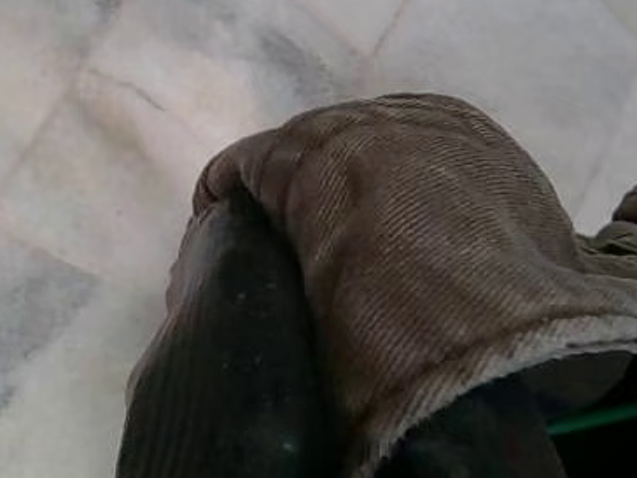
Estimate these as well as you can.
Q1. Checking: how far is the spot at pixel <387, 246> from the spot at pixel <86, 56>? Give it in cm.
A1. ~76 centimeters

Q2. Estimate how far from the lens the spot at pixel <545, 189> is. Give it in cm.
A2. ~8 centimeters

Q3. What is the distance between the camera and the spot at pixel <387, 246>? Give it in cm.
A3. ~6 centimeters

